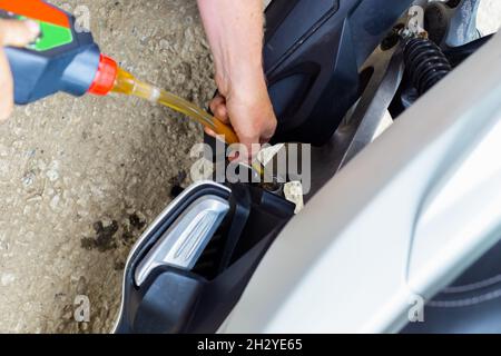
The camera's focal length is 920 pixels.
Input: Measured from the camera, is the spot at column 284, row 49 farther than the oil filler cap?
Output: yes
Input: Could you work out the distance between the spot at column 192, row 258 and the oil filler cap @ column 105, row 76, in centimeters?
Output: 24.0 cm
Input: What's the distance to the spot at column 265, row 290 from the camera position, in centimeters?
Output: 89.5 cm
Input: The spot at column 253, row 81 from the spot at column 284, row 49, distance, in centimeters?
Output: 11.4 cm
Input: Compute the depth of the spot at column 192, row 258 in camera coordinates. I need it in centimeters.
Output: 109.1 cm
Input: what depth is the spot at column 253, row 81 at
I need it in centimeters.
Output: 121.1 cm
